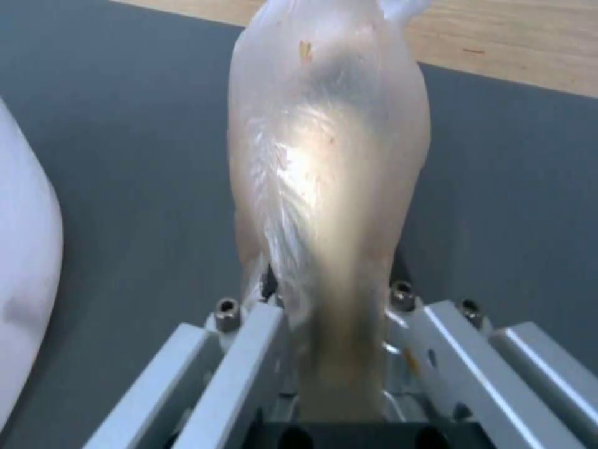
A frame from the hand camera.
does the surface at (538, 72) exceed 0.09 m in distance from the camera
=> yes
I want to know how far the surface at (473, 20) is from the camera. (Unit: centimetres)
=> around 19.8 cm
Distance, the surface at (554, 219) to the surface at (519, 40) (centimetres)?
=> around 10.5 cm
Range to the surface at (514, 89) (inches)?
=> around 6.4 in
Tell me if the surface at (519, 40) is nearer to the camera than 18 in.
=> yes
